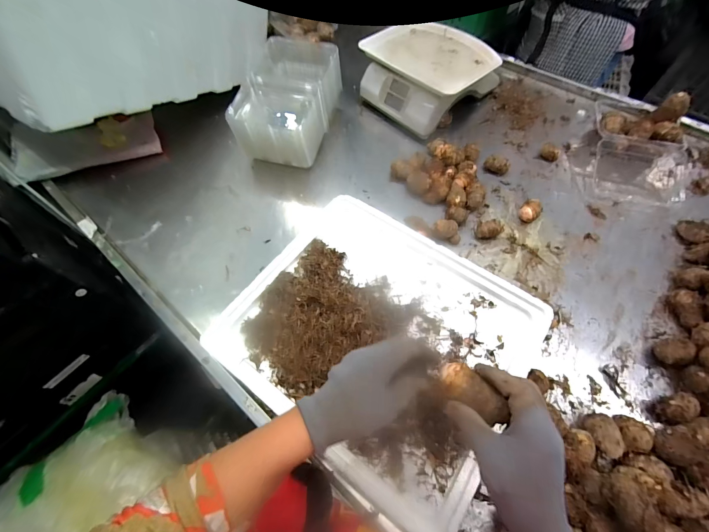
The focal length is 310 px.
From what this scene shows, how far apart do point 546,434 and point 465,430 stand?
0.066 m

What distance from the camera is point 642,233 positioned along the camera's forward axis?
23.71 inches

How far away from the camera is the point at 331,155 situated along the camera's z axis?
763 millimetres

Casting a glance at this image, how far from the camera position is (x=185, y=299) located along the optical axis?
561mm

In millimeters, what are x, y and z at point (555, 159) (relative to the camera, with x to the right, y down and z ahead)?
(447, -237, 684)

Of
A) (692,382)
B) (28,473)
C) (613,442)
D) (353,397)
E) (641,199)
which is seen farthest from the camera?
(641,199)

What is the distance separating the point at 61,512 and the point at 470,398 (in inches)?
25.49

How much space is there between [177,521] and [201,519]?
1.8cm

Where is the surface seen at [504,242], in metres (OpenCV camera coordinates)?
(0.293, -0.046, 0.601)

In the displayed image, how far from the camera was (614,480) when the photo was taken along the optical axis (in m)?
0.366

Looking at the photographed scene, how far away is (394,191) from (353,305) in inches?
12.38

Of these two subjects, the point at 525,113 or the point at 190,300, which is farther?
the point at 525,113

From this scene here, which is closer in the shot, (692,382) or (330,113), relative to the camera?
(692,382)

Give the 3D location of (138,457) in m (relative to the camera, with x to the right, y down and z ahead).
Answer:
(-0.391, 0.346, 0.555)

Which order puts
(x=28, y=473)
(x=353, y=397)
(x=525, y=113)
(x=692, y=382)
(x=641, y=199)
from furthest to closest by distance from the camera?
1. (x=525, y=113)
2. (x=641, y=199)
3. (x=28, y=473)
4. (x=692, y=382)
5. (x=353, y=397)

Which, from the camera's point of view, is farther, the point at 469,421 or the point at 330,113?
the point at 330,113

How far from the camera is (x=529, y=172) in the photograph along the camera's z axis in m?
0.684

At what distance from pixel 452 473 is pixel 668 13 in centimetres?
211.1

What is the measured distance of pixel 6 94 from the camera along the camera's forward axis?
0.493 metres

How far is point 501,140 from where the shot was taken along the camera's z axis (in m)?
0.741

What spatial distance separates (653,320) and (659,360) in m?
0.079

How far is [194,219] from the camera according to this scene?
66.5 cm

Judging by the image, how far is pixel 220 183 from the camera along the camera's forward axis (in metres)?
0.717
